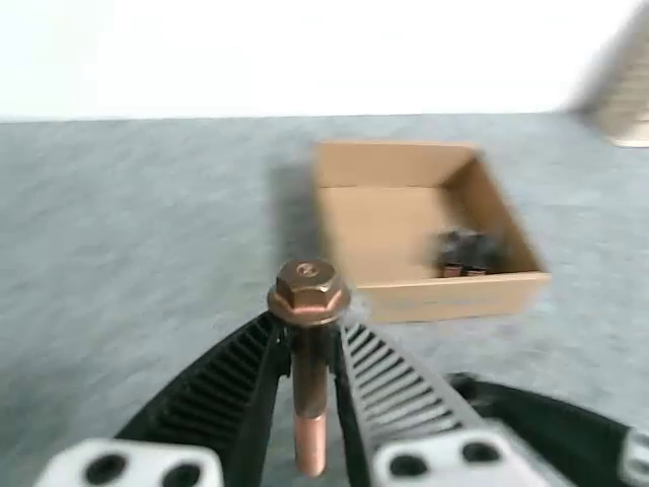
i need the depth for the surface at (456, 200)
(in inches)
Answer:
17.6 in
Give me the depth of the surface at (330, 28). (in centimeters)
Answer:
43.9 cm
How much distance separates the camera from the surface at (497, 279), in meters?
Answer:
0.318 m
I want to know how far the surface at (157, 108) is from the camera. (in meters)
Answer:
0.460 m
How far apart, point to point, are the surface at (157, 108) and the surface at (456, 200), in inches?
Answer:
12.2 in
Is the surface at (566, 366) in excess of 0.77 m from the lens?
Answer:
no
